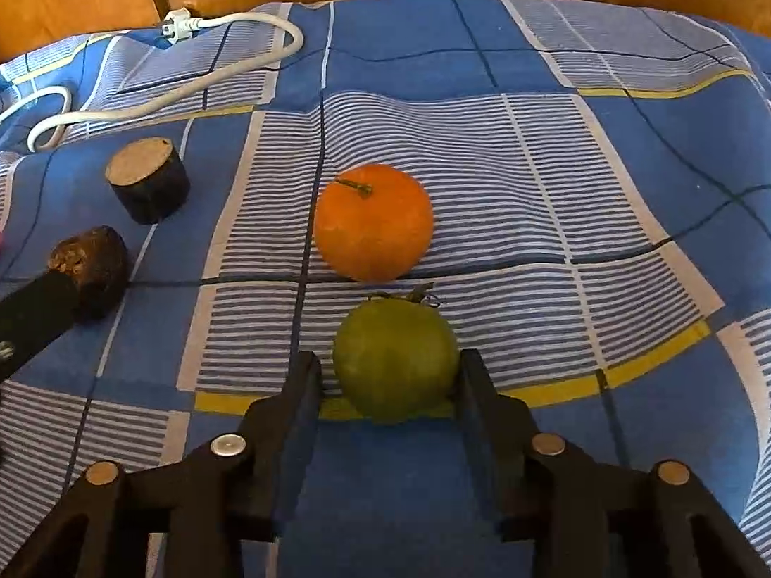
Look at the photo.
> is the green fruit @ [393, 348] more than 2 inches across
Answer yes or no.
no
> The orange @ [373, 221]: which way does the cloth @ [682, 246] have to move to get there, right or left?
left
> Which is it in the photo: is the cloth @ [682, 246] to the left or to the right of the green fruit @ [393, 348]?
right
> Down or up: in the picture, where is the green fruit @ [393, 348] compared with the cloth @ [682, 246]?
down
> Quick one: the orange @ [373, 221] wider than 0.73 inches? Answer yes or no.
yes
